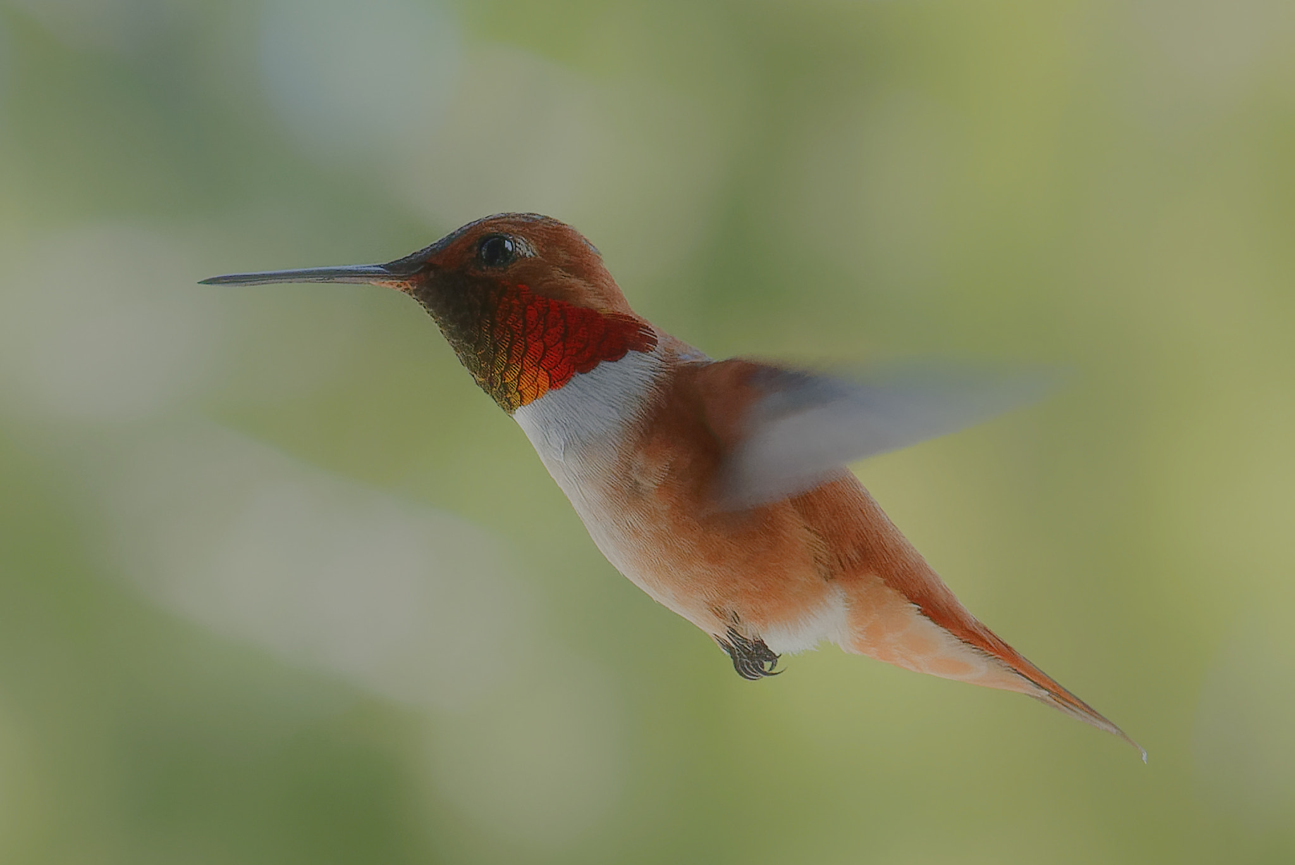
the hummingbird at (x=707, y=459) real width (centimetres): 2.0
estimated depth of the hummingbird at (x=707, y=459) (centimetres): 14.2
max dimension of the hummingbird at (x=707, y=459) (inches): 3.2
